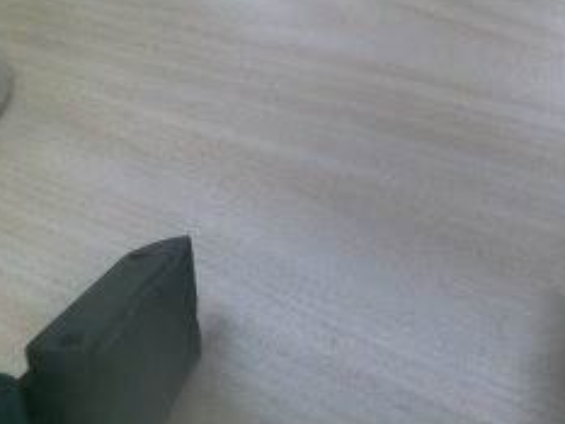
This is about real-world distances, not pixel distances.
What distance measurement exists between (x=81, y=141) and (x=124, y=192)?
23mm

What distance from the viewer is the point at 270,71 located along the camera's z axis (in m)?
0.16

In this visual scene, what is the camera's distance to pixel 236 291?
0.405 feet

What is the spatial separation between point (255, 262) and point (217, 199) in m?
0.02

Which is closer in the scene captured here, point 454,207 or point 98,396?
point 98,396

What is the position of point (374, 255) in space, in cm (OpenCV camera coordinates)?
(2.2, 1.0, 12.3)

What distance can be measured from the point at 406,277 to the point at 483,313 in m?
0.02

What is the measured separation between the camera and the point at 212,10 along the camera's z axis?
17.4 centimetres

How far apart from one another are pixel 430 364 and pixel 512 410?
0.74 inches

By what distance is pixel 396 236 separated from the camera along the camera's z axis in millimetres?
125

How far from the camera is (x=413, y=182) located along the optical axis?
0.434ft

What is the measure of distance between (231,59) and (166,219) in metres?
0.06

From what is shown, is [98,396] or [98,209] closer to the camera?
[98,396]

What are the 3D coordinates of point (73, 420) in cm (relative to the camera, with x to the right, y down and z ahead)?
(-2.4, 2.5, 6.4)

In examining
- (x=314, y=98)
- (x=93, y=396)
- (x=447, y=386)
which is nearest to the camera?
(x=93, y=396)

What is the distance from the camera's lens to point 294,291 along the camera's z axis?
121 millimetres

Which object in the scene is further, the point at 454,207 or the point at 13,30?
the point at 13,30

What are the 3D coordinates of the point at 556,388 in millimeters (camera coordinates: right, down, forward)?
(57, 37, 102)

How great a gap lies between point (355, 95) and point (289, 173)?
31mm

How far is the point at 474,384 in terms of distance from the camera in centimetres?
10.5

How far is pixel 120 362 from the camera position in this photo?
0.228ft

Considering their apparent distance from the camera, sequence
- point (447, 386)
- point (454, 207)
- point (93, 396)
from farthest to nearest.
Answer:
point (454, 207), point (447, 386), point (93, 396)

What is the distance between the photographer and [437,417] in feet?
0.34
